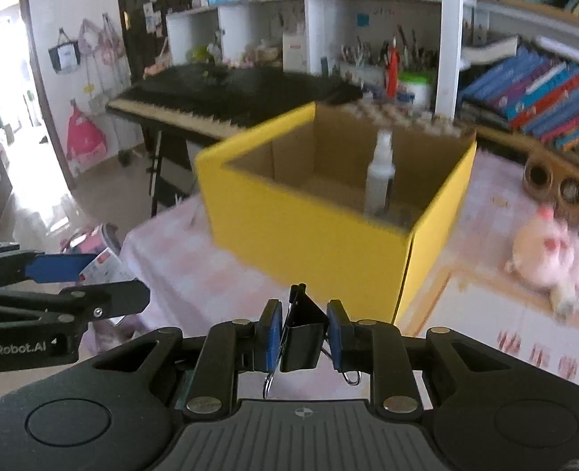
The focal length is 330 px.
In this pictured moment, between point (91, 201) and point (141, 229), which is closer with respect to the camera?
point (141, 229)

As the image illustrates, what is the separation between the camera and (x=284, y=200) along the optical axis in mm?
276

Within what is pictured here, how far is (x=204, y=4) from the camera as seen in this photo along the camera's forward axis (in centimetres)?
101.0

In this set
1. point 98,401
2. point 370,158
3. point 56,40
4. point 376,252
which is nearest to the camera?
point 98,401

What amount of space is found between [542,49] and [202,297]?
755 millimetres

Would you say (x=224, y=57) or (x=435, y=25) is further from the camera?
(x=224, y=57)

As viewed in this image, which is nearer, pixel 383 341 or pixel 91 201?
pixel 383 341

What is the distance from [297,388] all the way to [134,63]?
8.281 ft

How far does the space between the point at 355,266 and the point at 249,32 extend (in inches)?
45.24

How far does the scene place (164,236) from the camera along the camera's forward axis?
1.397 ft

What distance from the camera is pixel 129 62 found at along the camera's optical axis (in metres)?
2.06

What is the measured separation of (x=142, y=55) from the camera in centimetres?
190.5

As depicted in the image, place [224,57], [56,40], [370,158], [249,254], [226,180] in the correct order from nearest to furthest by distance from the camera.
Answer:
[226,180] → [249,254] → [370,158] → [224,57] → [56,40]

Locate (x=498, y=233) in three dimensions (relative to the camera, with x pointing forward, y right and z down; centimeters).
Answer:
(38.7, 28.0, -0.2)

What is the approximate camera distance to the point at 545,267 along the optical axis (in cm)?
27.0

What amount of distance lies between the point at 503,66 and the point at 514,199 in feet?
1.05

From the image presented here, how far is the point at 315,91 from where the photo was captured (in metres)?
0.74

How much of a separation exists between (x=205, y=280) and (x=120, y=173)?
7.644ft

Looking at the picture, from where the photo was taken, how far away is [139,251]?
41.1cm

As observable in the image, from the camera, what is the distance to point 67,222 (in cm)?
185.4

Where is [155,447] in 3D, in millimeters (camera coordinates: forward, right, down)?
(45, -23, 36)

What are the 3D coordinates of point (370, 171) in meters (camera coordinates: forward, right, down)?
(0.378, 0.094, -0.075)

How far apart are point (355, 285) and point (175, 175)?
1.88m
